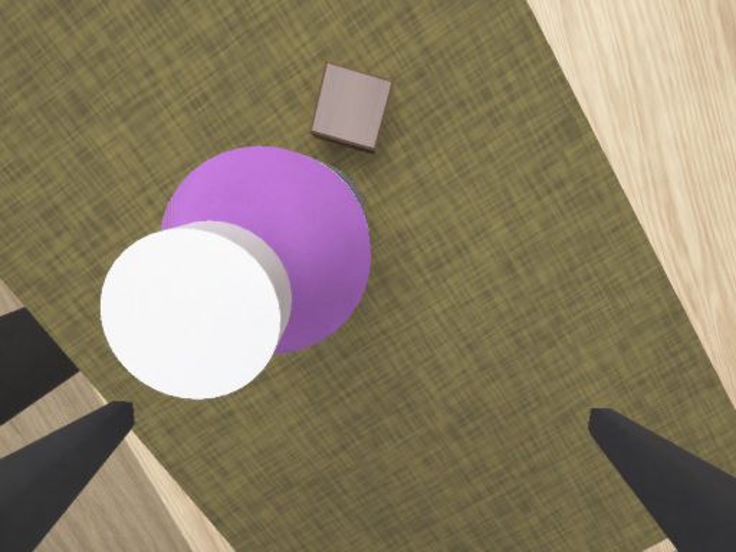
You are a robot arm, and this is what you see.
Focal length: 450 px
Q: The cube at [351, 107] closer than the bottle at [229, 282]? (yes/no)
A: No
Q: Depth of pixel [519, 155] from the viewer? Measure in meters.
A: 0.265 m
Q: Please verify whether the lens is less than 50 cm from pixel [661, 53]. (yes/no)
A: Yes
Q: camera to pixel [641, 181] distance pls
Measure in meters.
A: 0.270 m
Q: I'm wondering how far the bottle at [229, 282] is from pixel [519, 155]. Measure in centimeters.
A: 23.4 cm
